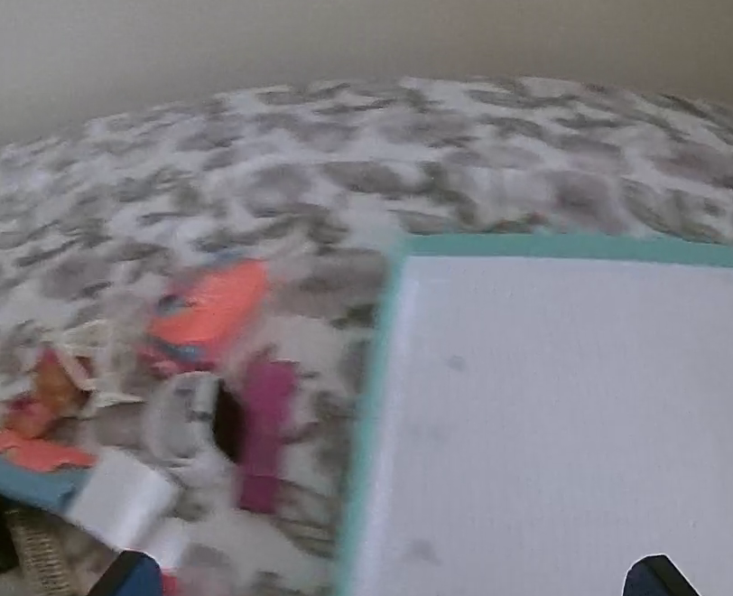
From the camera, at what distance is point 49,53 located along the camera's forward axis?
628 mm

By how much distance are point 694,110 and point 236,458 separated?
47.8cm

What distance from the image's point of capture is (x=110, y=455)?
246mm

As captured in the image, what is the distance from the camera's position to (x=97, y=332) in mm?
278

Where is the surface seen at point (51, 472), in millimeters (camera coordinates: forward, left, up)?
(243, 164, -83)

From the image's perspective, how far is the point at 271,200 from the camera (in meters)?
0.407

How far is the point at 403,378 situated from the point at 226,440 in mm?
92

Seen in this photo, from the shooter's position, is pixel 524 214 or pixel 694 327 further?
pixel 524 214

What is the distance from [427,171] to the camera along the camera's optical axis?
0.386 meters

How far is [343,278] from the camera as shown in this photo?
1.112 ft

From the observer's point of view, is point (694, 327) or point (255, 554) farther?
point (694, 327)

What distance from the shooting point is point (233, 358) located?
31.0 centimetres

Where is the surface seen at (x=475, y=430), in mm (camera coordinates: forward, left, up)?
(248, -50, -61)

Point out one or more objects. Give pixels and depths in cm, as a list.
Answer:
- teal tray (651, 444): 22.5 cm

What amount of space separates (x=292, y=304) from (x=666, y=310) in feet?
0.709

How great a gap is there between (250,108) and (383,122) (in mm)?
160

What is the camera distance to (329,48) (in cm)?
56.6

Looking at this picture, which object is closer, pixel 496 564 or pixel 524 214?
pixel 496 564
